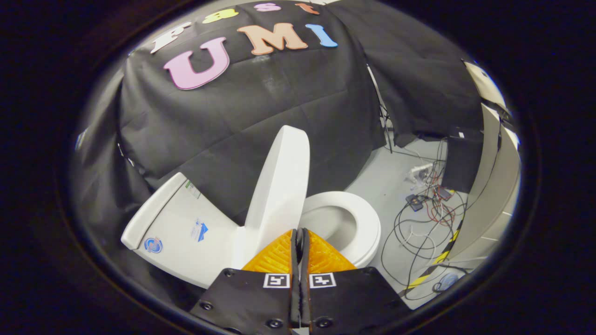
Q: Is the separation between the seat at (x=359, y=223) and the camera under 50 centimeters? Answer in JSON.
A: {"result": true}
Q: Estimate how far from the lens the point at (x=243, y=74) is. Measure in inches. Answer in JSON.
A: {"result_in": 19.2}
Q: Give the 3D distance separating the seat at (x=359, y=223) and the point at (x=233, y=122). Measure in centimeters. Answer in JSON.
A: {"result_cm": 61.3}
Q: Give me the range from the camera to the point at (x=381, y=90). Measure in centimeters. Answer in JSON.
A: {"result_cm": 89.7}
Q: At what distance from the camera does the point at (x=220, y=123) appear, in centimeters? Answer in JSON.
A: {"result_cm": 53.8}
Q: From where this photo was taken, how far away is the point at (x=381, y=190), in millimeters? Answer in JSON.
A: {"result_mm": 848}
